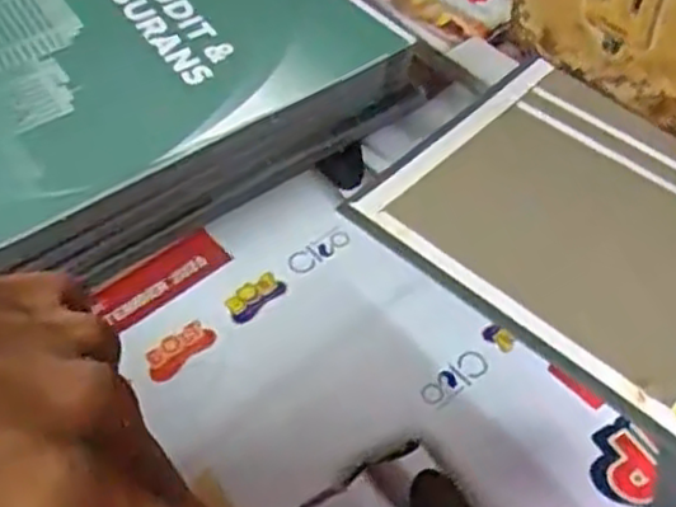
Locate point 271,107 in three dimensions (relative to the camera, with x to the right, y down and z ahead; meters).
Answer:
(-0.040, -0.088, 0.509)

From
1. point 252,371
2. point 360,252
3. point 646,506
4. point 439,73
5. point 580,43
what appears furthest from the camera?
point 439,73

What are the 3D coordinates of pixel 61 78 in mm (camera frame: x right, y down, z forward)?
(-168, -107, 522)

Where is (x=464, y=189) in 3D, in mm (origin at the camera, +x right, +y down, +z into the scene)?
(83, -42, 560)

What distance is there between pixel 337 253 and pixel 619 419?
0.597 ft

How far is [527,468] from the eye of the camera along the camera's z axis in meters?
0.438

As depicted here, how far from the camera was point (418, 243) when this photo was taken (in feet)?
1.569

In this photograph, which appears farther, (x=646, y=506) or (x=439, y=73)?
(x=439, y=73)

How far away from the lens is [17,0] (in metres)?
0.548

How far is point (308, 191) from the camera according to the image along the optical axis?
1.829 feet

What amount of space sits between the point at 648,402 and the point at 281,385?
7.23 inches

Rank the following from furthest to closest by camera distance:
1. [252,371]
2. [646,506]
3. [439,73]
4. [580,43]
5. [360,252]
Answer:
[439,73] > [360,252] > [252,371] > [646,506] > [580,43]

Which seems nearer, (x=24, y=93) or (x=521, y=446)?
(x=521, y=446)

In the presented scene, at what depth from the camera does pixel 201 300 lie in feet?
1.644

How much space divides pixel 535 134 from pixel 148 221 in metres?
0.246

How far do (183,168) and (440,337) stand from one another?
0.172 meters

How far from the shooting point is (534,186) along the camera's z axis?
552 millimetres

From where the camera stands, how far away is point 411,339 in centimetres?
48.7

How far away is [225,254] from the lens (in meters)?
0.527

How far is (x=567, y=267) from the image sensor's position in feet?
1.832

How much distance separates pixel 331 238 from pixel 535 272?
139mm

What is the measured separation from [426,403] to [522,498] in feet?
0.215
